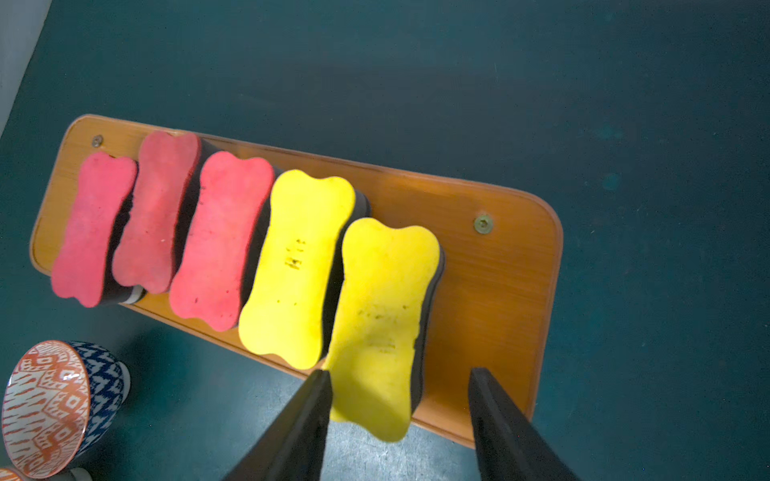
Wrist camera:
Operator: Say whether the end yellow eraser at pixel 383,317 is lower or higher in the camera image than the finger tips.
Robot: Higher
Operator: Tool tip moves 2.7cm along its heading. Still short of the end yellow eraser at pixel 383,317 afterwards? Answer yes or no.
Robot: No
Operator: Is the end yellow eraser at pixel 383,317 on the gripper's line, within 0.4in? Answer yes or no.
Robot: No
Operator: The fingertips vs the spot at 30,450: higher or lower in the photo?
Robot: Higher
